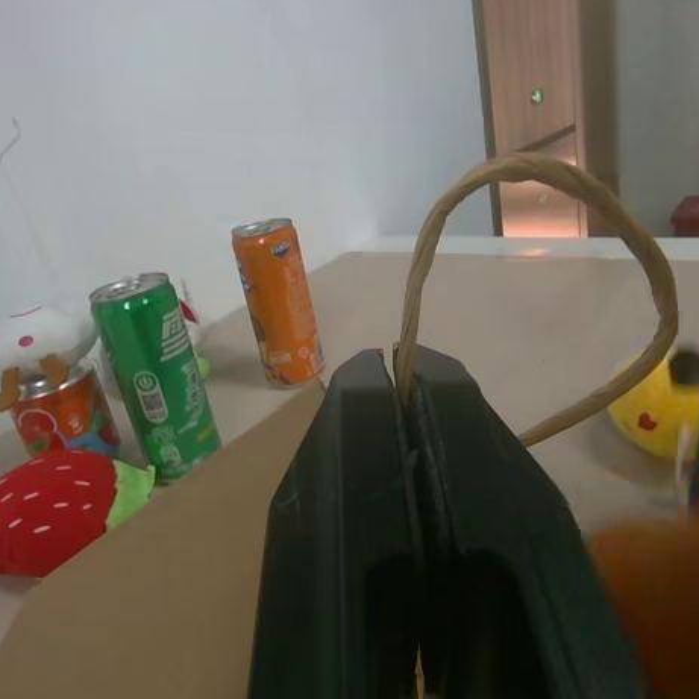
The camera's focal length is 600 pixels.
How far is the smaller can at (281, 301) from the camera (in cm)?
51.3
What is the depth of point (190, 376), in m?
0.413
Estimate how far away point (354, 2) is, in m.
0.872
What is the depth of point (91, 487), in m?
0.365
